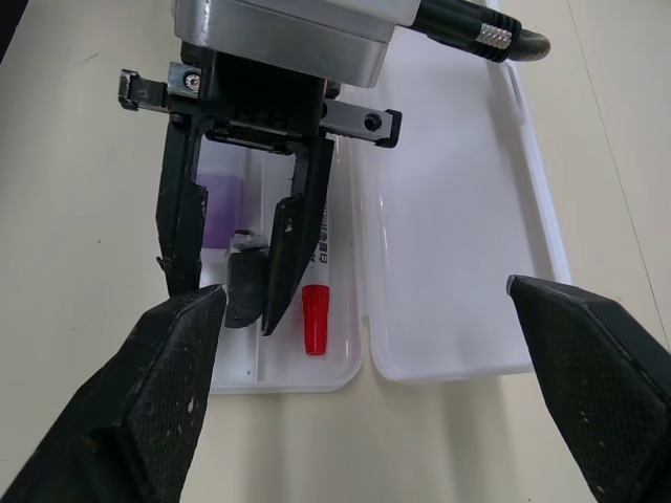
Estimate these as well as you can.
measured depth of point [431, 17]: 11 cm.
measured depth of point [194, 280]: 15 cm.
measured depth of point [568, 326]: 8 cm.
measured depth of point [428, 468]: 19 cm.
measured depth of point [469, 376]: 21 cm.
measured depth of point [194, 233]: 14 cm.
